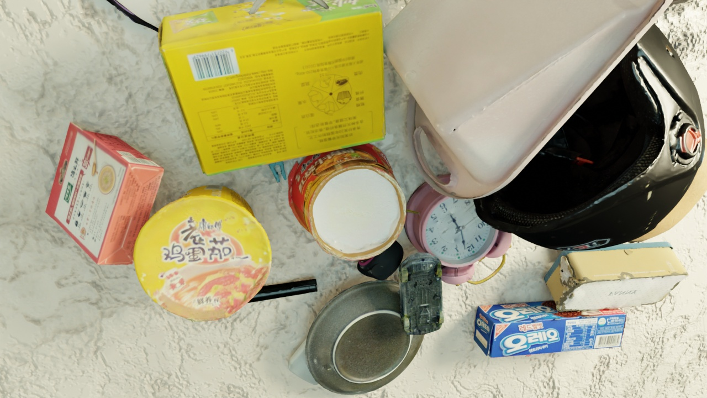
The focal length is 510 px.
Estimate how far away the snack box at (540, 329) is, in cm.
72.4
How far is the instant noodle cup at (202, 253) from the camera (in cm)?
57.4
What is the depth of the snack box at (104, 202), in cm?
55.1
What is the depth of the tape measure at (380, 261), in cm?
64.6
